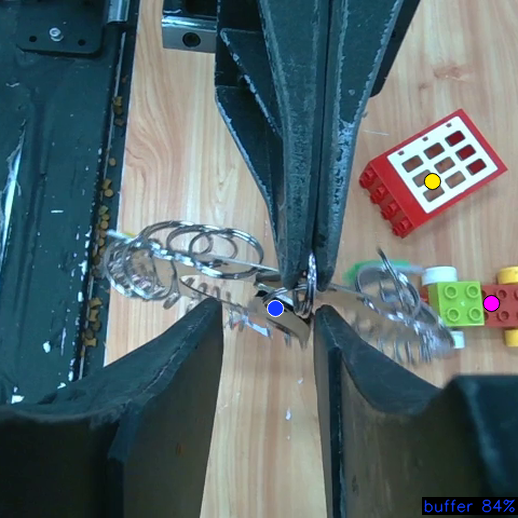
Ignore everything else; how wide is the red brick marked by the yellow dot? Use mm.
63 mm
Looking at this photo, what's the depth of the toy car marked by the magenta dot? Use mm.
348 mm
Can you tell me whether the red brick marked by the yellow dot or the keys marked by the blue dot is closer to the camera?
the keys
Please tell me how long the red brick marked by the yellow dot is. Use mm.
101 mm
